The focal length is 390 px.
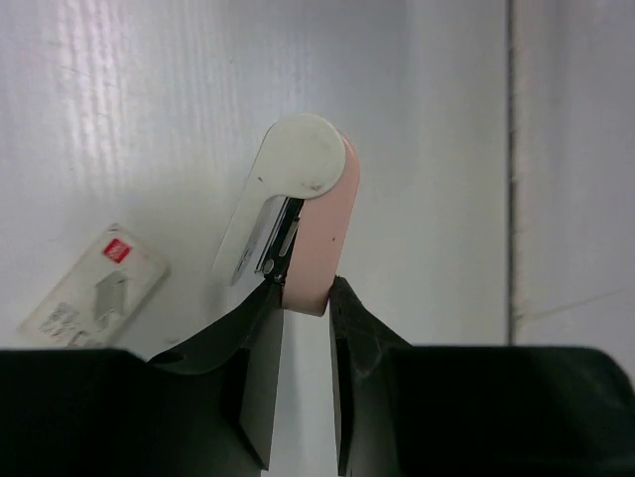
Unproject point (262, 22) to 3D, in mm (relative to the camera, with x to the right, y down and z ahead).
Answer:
(-30, -110, 197)

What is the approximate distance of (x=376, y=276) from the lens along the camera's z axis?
238 mm

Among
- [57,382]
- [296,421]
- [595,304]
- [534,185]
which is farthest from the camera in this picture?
[595,304]

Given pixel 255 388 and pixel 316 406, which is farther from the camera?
pixel 316 406

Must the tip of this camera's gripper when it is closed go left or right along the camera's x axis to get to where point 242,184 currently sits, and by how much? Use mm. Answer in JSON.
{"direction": "left", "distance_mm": 33}

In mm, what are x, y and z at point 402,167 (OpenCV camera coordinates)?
(50, -44, 241)

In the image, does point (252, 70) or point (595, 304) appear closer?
point (252, 70)

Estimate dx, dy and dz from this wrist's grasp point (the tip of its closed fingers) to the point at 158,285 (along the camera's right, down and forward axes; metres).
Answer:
(-0.071, 0.004, 0.035)

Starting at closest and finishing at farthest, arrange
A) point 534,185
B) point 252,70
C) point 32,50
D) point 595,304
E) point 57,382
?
point 57,382 → point 32,50 → point 252,70 → point 534,185 → point 595,304

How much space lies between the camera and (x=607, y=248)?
337 mm

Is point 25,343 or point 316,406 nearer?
point 25,343

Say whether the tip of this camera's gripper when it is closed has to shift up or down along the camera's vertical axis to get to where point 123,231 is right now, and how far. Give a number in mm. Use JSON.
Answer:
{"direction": "up", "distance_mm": 22}

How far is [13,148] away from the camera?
15.7cm

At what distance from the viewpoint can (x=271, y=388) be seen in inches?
4.94

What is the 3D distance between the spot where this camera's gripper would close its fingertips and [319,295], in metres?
0.019

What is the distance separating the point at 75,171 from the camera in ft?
0.546

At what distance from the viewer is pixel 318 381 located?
0.226 m

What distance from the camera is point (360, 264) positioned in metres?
0.233

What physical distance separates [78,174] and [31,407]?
0.538 ft

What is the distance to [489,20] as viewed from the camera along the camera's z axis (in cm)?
26.3

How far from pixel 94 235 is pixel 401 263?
17.0cm

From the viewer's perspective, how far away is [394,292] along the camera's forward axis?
24.5cm

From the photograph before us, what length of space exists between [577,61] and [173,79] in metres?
0.303

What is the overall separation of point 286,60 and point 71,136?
0.357 feet

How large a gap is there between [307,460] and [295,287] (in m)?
0.149

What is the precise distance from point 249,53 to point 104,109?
0.074 metres

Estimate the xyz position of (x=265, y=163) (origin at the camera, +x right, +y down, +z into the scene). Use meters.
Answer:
(-0.017, -0.023, 0.119)
